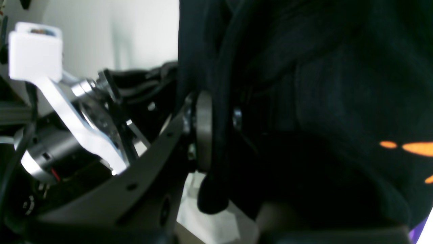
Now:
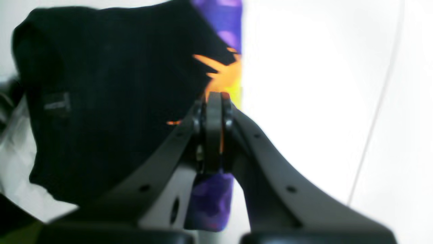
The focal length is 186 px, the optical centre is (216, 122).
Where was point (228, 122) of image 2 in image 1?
moved
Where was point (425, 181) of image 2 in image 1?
out of view
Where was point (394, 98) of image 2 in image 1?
out of view
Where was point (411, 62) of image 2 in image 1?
out of view
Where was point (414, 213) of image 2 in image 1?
out of view
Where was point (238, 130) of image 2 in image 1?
on the gripper
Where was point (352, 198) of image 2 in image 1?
out of view
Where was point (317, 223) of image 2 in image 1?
on the gripper
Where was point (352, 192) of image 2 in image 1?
out of view
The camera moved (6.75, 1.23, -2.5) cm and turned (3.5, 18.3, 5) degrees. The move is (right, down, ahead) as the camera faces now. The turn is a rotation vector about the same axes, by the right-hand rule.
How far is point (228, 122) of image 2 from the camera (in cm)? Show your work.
Same point in image 1: it moved, so can't triangulate
Depth by eye: about 9.2 cm
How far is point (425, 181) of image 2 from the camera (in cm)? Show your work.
Same point in image 1: out of view, so can't triangulate
Depth by eye: about 16.9 cm
